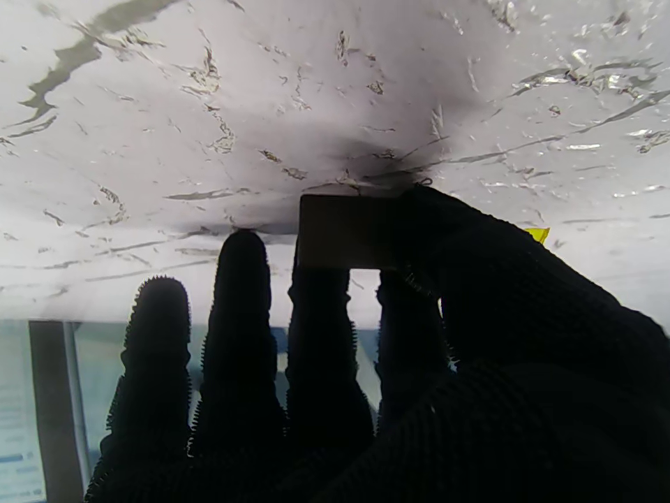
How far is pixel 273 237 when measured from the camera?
0.479 ft

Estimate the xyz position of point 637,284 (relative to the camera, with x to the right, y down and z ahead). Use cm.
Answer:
(17.6, 1.9, 21.9)

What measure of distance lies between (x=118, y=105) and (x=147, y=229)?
70 millimetres

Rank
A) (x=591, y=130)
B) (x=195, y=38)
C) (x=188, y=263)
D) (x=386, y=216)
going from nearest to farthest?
1. (x=195, y=38)
2. (x=591, y=130)
3. (x=386, y=216)
4. (x=188, y=263)

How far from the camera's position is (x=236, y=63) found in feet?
0.215

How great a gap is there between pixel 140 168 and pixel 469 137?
0.266 ft

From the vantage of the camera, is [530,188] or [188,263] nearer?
[530,188]

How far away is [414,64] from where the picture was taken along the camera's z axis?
6.6cm

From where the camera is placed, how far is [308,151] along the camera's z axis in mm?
91

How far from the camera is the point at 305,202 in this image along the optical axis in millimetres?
107

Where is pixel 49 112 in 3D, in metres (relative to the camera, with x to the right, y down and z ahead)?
(-0.058, -0.028, 0.078)

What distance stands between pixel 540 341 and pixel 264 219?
0.094 meters

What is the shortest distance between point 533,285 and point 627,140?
52 mm

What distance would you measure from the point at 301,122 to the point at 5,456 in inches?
21.39

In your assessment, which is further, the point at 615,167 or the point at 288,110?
the point at 615,167

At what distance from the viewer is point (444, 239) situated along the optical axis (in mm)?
79

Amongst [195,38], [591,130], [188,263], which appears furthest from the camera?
[188,263]

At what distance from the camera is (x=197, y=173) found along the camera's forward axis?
101 millimetres

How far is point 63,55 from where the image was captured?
0.210 ft

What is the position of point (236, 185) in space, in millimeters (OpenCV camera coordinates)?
(-27, -18, 107)

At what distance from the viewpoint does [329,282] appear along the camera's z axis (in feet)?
0.383

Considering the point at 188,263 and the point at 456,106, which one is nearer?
the point at 456,106
